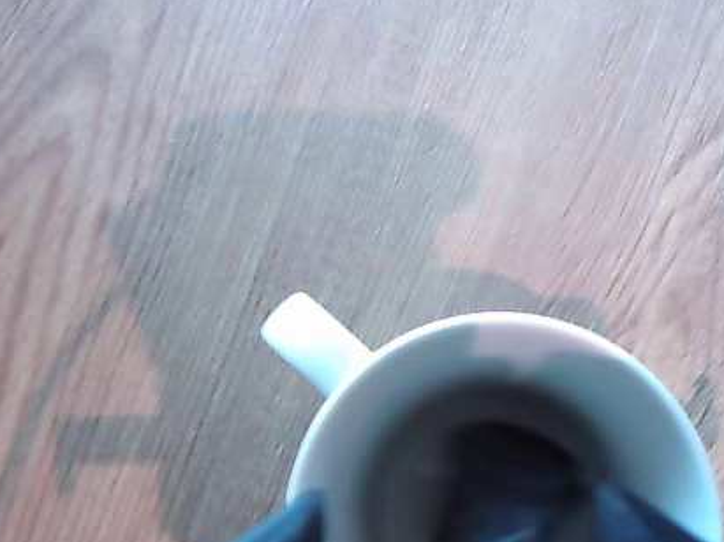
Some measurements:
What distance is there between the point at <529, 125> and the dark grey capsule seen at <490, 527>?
12.3 cm
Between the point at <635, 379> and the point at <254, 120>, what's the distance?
15.3 cm
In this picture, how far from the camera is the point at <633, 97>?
24.6 cm
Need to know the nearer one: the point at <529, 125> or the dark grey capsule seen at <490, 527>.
The dark grey capsule seen at <490, 527>
